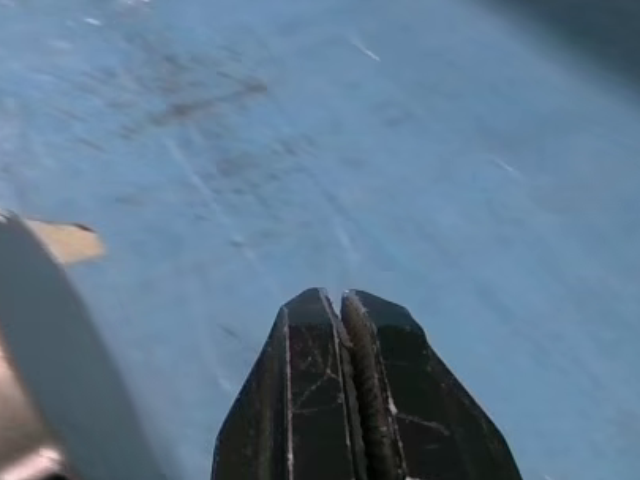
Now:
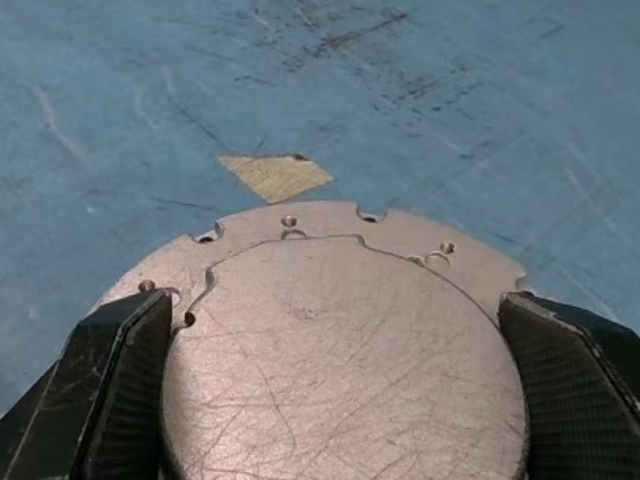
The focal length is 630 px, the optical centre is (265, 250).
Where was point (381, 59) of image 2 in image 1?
[213, 133]
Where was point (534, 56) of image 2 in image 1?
[366, 144]
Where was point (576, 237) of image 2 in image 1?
hidden
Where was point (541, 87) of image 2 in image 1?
[353, 179]
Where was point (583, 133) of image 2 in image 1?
[368, 233]
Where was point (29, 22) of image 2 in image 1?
out of view
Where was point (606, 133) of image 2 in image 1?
[390, 235]
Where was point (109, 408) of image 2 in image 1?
on the gripper
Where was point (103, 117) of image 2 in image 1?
out of view
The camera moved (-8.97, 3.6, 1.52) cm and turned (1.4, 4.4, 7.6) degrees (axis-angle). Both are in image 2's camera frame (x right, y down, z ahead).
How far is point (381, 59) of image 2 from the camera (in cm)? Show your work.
In image 1: (213, 133)
Lens distortion: small
Without the rotation = (213, 133) rotated by (-1.4, -4.4, -7.6) degrees = (150, 159)
Disparity in x = 150 - 381 = -231 px
Pixels from centre = 150 - 265 = -115 px
Depth = (focal length * move right - pixels from centre * move ahead) / disparity = (630 * (-8.97) - (-115) * 1.52) / (-231) = (-5651.1 - (-174.8)) / (-231) = -5476.3 / (-231) = 23.7 cm
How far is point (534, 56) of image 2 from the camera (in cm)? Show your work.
In image 1: (366, 144)
Lens distortion: small
Without the rotation = (366, 144) rotated by (-1.4, -4.4, -7.6) degrees = (303, 151)
Disparity in x = 303 - 534 = -231 px
Pixels from centre = 303 - 265 = 38 px
Depth = (focal length * move right - pixels from centre * move ahead) / disparity = (630 * (-8.97) - 38 * 1.52) / (-231) = (-5651.1 - 57.76) / (-231) = -5708.86 / (-231) = 24.7 cm
